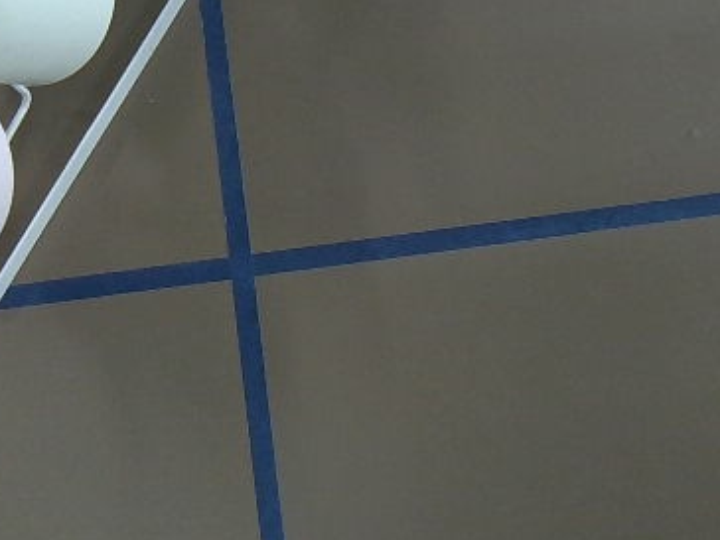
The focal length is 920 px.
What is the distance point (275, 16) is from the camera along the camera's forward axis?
40.7 centimetres

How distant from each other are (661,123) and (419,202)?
0.372ft

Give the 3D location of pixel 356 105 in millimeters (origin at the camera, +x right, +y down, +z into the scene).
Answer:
(-2, -73, 405)

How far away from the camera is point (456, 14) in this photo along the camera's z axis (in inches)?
15.93

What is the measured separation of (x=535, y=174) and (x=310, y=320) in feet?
0.39

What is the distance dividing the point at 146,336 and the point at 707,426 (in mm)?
246

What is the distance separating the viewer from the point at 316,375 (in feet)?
1.32

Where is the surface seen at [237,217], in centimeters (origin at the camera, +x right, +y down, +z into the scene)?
(-5.4, -2.3, 40.5)

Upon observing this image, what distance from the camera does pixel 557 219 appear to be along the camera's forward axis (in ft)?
1.32

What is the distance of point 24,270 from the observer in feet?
1.33

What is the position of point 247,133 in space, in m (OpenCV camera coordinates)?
(-0.050, -0.061, 0.406)

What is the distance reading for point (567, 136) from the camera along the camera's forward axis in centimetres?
40.2

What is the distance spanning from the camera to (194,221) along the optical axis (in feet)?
1.33

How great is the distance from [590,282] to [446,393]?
0.08 metres

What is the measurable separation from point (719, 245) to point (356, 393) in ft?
0.56

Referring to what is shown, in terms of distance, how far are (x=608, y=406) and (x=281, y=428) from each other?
0.465 feet

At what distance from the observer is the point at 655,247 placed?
0.40m

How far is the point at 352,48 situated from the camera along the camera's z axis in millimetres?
406
